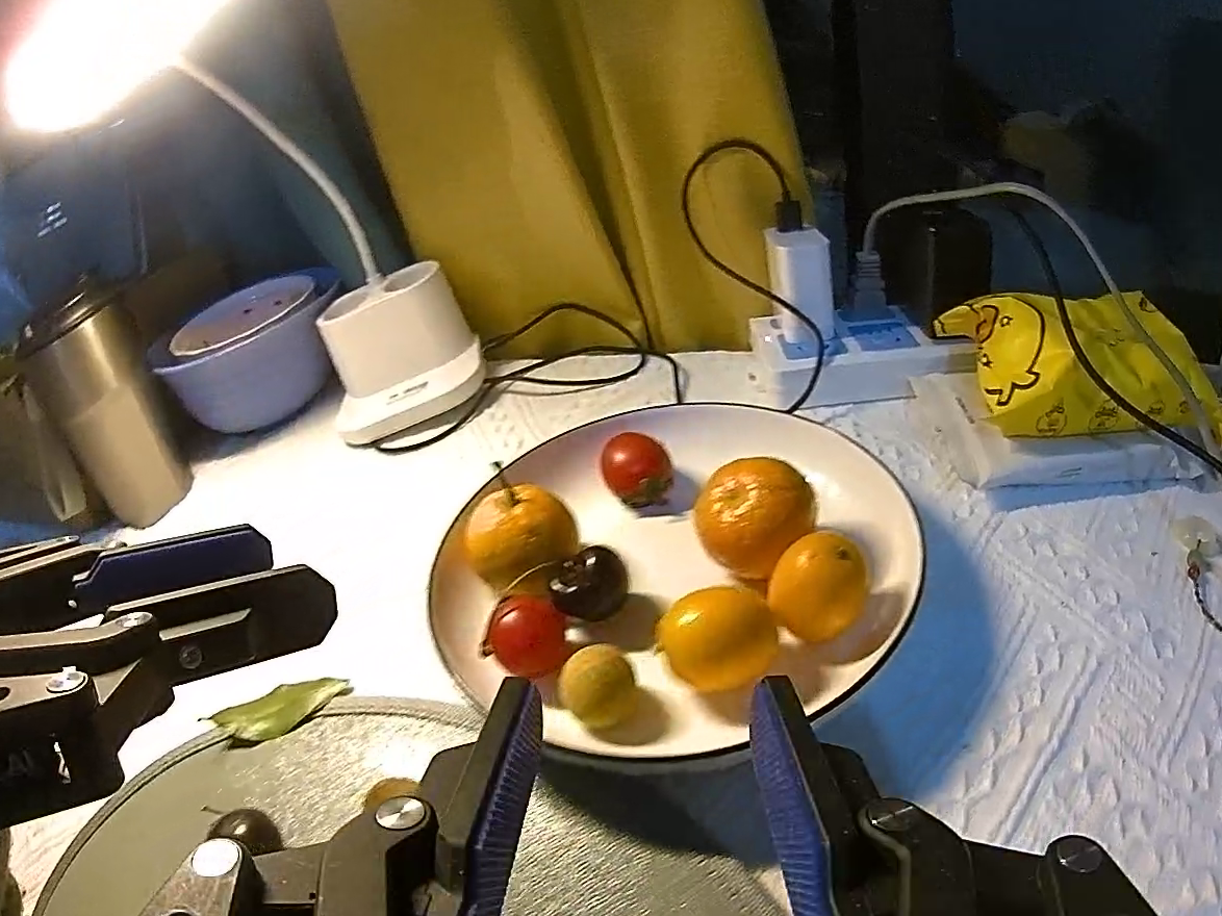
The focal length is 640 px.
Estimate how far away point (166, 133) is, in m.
0.348
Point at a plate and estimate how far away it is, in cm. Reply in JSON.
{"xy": [859, 499], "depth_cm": 23.9}
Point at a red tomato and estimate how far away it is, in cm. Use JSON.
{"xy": [633, 461], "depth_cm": 26.5}
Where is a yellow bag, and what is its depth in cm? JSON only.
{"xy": [1038, 390], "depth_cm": 23.4}
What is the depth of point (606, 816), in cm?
17.6
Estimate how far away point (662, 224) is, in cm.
34.5
